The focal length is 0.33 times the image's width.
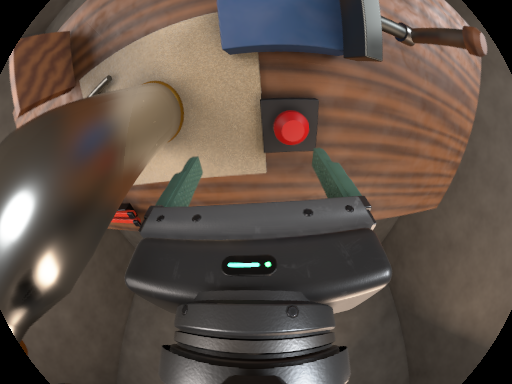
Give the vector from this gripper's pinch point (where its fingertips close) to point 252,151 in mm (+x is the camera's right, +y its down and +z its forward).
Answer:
(-6, -37, 118)

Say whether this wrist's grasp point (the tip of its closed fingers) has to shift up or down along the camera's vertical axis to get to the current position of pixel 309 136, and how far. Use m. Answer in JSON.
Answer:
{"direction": "up", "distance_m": 0.055}

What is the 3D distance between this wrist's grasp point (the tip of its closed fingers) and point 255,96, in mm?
123

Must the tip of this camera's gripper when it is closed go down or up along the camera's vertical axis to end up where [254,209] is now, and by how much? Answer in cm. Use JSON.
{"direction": "down", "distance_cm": 3.9}

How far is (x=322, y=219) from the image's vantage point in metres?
0.068

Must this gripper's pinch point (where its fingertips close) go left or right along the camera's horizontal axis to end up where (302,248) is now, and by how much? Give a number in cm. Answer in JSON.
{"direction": "right", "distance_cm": 1.7}

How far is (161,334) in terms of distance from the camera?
4.610 feet

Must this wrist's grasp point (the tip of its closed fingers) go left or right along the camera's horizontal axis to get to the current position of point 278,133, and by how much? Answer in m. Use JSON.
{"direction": "right", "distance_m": 0.032}

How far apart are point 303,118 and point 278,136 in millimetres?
45

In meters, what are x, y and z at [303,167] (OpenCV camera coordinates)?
(0.088, -0.045, 0.303)

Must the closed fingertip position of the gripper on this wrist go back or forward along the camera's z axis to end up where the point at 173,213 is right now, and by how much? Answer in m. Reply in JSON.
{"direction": "back", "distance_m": 0.083}

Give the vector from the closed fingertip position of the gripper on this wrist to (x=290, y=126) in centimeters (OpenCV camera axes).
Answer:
(4.7, -5.9, 5.7)

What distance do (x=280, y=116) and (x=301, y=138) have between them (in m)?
0.044

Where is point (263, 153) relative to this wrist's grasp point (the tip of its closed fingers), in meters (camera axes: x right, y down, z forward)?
(0.013, -0.034, 0.120)

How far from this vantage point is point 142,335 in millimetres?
1332

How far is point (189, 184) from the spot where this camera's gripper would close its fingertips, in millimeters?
66

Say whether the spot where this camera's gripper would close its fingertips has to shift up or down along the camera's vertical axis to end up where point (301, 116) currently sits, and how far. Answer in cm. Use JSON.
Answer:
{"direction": "up", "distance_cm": 7.4}

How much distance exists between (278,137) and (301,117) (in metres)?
0.045

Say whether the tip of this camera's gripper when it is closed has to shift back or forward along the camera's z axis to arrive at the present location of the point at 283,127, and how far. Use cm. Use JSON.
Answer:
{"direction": "forward", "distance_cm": 5.8}

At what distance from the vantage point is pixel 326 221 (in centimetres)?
6.7
